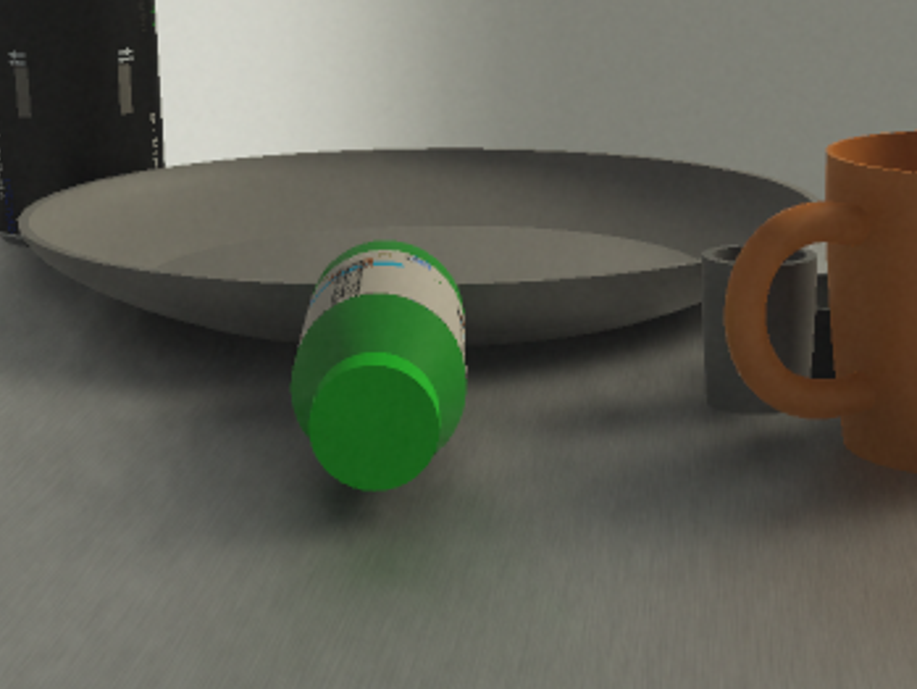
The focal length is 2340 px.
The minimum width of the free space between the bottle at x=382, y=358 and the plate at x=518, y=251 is 0.009 m.
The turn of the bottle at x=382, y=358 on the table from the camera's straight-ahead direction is 0°.
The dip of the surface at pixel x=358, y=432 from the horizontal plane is 90°.
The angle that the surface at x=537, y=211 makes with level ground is 26°.
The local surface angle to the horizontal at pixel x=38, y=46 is 90°.
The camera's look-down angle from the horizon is 13°.
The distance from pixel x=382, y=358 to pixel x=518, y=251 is 0.304 m.
